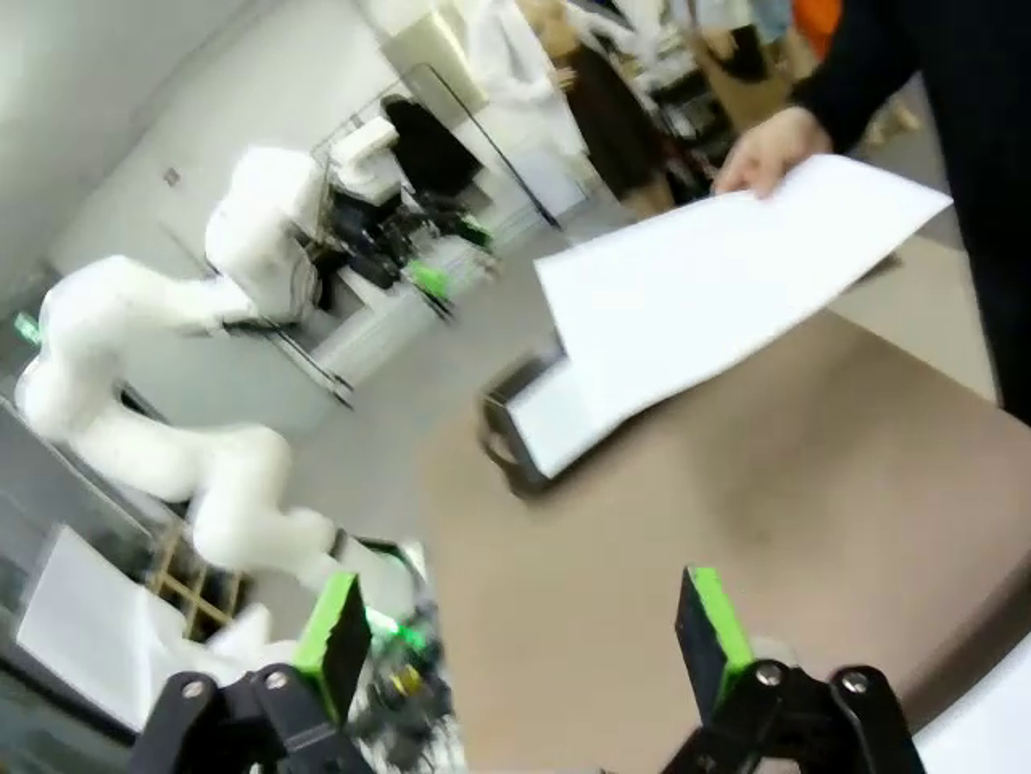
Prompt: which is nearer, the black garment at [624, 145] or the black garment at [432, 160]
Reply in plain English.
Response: The closer one is the black garment at [624, 145].

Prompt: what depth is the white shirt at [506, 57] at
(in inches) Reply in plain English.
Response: About 73.5 in from the camera.

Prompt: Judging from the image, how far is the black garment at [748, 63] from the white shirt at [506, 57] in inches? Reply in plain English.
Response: Roughly 34.0 in.

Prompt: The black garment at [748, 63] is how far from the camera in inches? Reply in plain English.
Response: 60.8 in.

